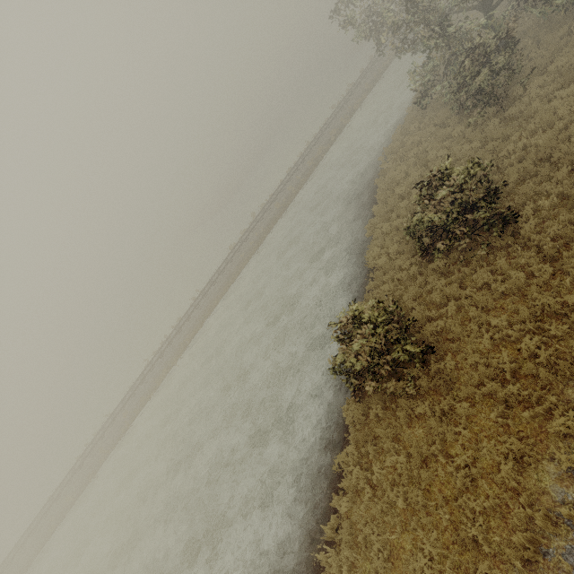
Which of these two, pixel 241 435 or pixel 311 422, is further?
pixel 241 435

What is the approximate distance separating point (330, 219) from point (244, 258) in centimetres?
1082

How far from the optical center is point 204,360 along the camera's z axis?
73.9ft

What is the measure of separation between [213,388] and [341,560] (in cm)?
1286

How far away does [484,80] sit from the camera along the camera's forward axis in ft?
42.1

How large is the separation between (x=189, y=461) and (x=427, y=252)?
16.2m

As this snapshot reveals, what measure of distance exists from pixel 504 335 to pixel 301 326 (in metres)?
9.37

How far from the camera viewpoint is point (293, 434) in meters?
11.7

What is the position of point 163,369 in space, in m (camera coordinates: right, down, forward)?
(-11.13, 7.49, 25.91)

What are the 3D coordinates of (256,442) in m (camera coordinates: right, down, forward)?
(-1.41, 7.09, 13.07)

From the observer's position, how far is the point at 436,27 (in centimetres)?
1430

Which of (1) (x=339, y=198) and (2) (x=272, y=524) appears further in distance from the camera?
(1) (x=339, y=198)

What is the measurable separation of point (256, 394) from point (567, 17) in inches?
964

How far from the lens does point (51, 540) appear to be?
22969 millimetres

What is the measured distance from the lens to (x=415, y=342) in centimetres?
944

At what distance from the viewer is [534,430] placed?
6.52m

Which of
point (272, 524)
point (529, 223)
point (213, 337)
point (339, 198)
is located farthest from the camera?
point (213, 337)

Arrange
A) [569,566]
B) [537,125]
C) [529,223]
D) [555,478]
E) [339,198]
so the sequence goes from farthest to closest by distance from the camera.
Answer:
[339,198]
[537,125]
[529,223]
[555,478]
[569,566]

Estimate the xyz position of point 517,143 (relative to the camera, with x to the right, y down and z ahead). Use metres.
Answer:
(9.29, -5.81, 11.59)

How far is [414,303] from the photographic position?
10.6 metres

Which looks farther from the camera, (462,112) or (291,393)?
(462,112)
